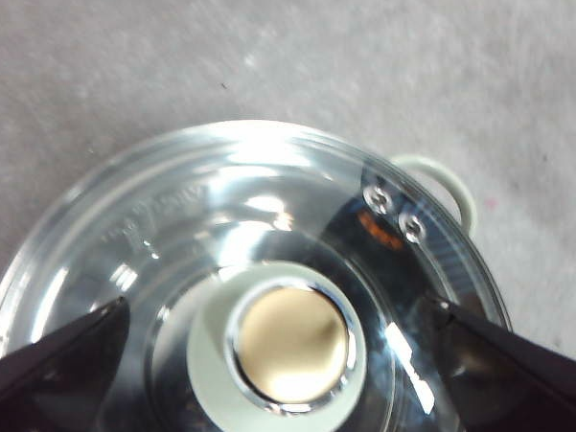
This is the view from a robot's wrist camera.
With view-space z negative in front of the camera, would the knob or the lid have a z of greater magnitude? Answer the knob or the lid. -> the lid
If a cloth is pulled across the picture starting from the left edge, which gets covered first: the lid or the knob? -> the lid
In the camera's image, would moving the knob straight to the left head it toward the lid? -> yes
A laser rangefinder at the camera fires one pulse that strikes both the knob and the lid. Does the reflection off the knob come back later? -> no
